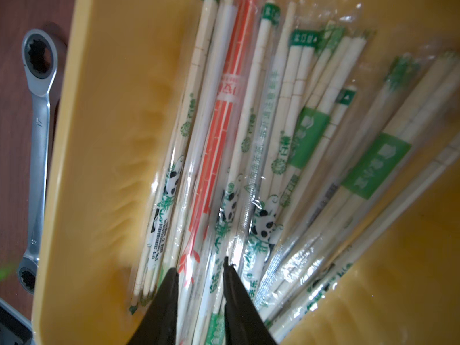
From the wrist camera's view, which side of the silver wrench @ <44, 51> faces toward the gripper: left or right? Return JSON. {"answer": "right"}
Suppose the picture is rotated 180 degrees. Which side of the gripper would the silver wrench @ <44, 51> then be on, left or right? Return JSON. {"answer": "right"}
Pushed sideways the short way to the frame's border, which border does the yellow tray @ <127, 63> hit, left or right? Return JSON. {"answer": "left"}
